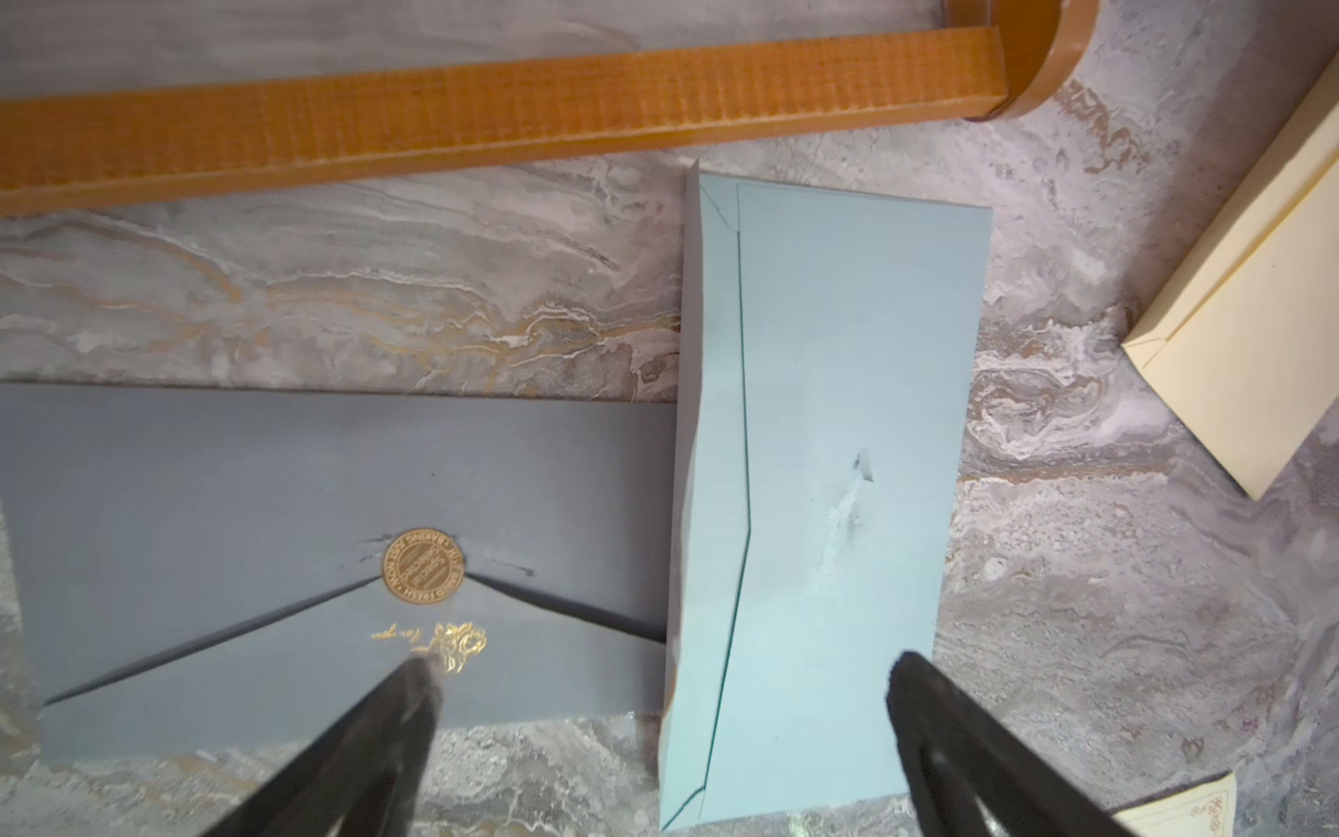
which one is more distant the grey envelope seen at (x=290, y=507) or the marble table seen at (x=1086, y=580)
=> marble table
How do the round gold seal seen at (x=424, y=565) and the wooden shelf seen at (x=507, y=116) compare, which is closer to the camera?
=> wooden shelf
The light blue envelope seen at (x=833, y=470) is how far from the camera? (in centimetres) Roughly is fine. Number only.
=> 17
